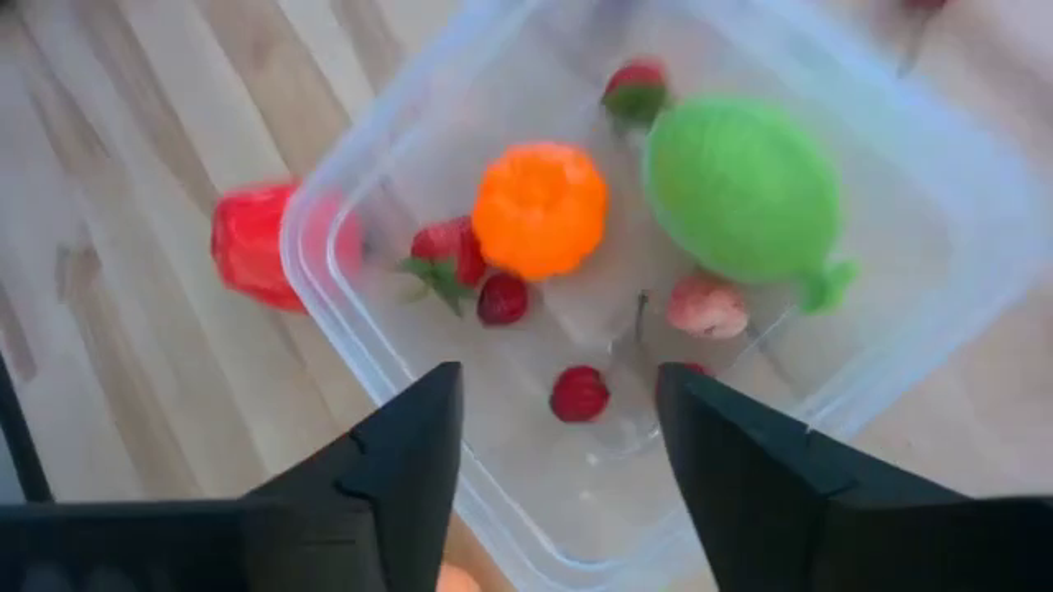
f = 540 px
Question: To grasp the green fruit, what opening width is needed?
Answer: 6.7 cm

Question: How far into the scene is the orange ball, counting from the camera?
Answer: Roughly 19.0 cm from the viewpoint.

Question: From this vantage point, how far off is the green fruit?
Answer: That's 16.0 cm.

